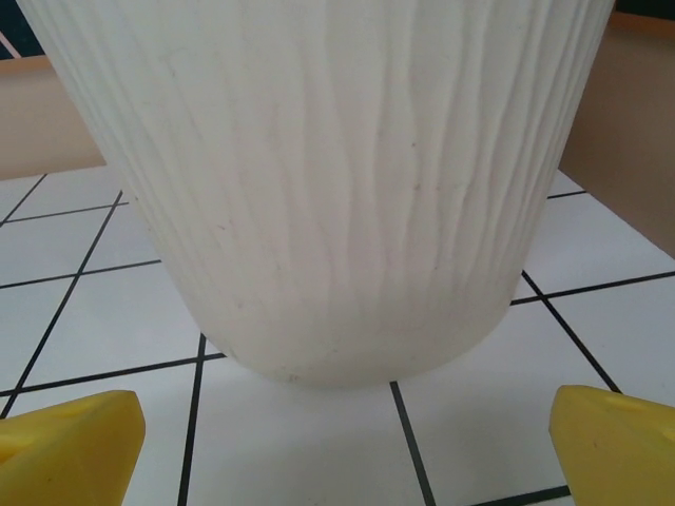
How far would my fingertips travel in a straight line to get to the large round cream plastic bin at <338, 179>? 2.7 in in a straight line.
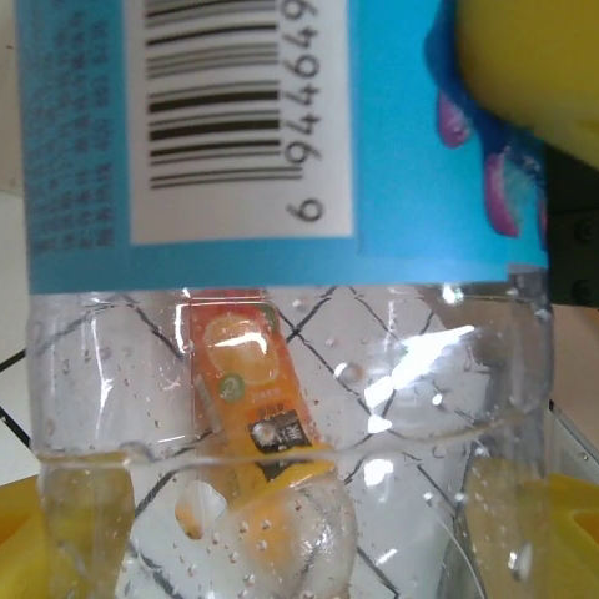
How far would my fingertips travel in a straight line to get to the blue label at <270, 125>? 2.7 in in a straight line.
